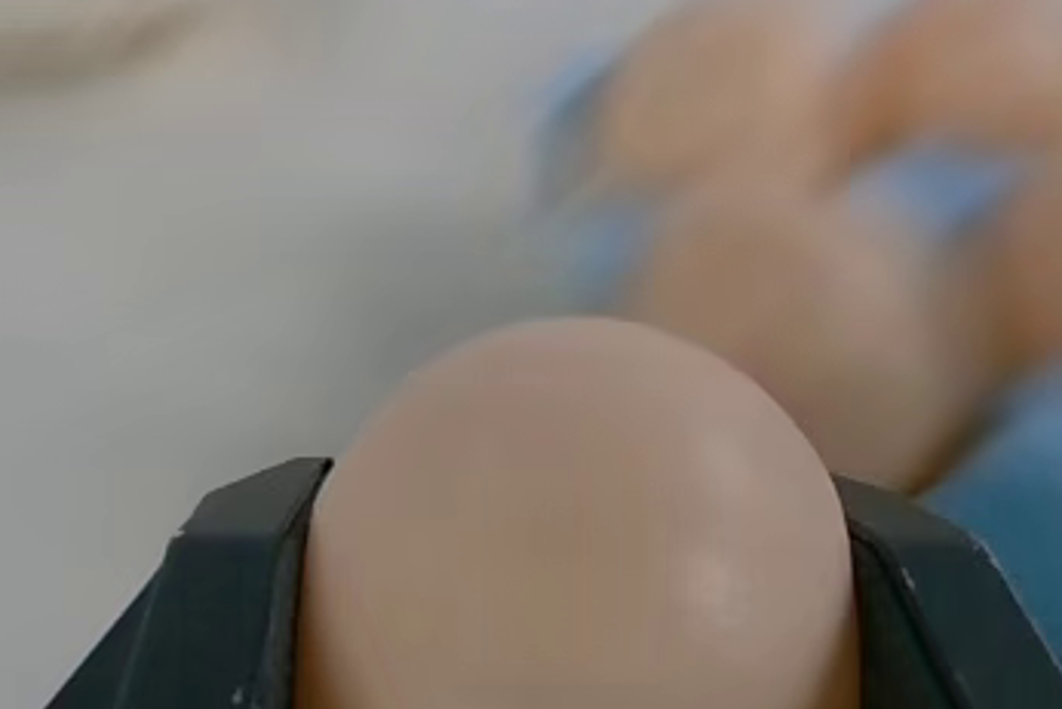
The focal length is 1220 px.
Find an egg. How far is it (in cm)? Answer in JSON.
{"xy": [575, 679], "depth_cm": 7.0}
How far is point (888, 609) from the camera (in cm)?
7.4
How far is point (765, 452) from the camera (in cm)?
8.0
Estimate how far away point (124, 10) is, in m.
0.265
